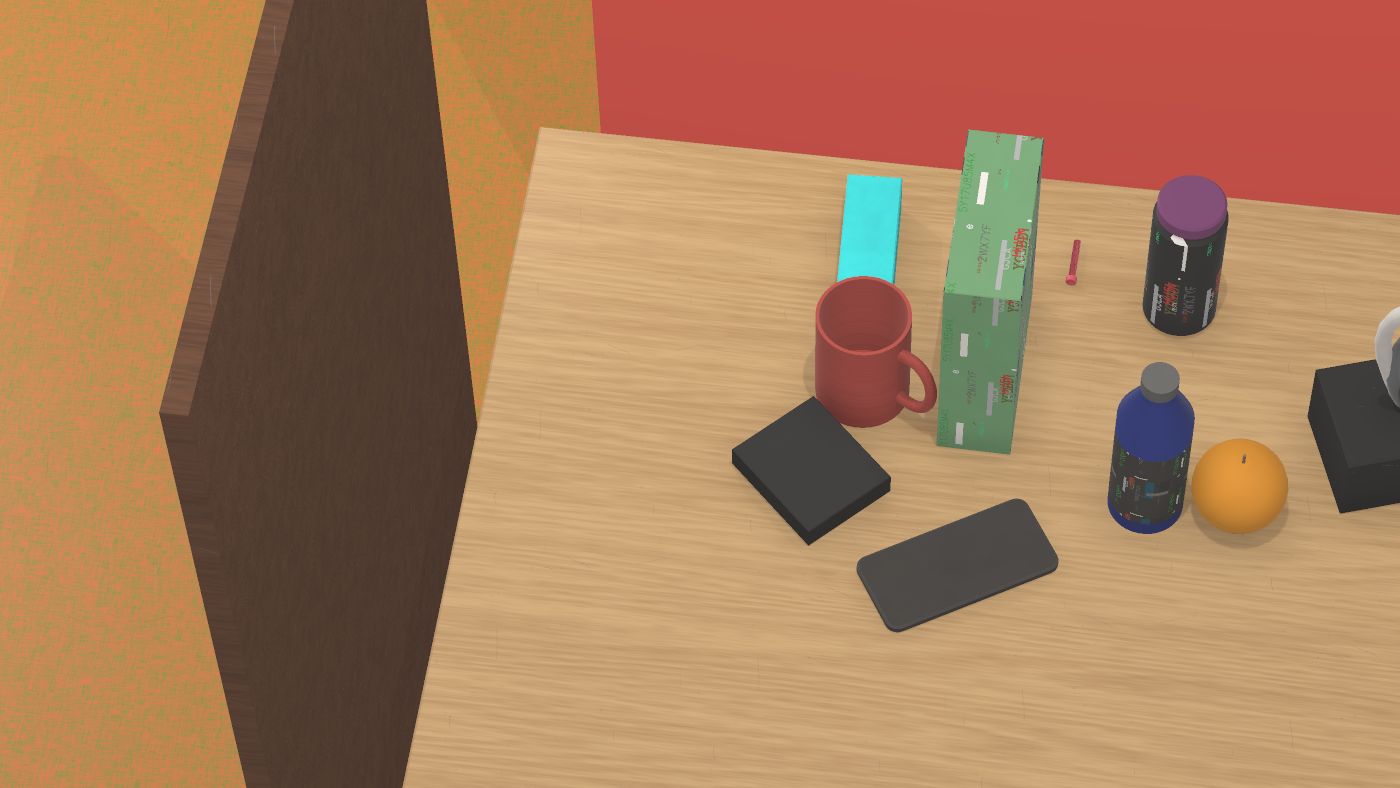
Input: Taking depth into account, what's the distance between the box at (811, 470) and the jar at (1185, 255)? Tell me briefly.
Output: Best guess: 0.35 m.
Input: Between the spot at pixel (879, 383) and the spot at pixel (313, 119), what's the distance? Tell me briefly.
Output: Estimated: 0.56 m.
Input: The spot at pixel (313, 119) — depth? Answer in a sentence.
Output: It's roughly 3.12 m from the lens.
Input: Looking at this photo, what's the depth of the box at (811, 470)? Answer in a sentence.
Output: It's roughly 3.43 m from the lens.
